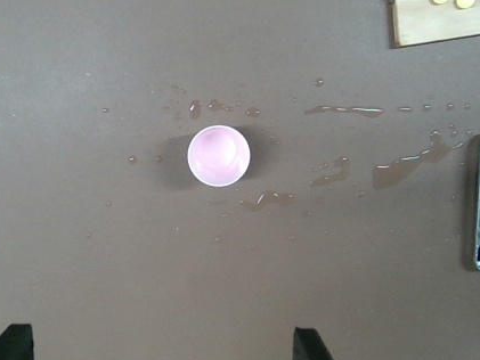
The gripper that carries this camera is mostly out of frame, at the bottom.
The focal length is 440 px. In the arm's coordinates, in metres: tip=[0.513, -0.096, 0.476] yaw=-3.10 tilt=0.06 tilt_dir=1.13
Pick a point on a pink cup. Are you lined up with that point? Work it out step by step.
Pink cup: pixel (219, 155)
Where the gripper would land: (194, 181)
Gap right in the picture ≈ 0.034 m
Gap up in the picture ≈ 0.042 m
Picture right, in the arm's axes = (cos(yaw), sin(yaw)) = (cos(-3.10), sin(-3.10)) = (-0.999, -0.042)
Picture up, in the arm's axes = (-sin(yaw), cos(yaw)) = (0.042, -0.999)
Move = gap right × picture right + gap up × picture up = 0.034 × (-0.999, -0.042) + 0.042 × (0.042, -0.999) = (-0.032, -0.043) m
Target = tip + move = (0.513, -0.096) + (-0.032, -0.043) = (0.481, -0.139) m
Distance to move = √((-0.032)² + (-0.043)²) = 0.054 m
Lined up (within 0.02 m)? 0.054 ≥ 0.02, so no
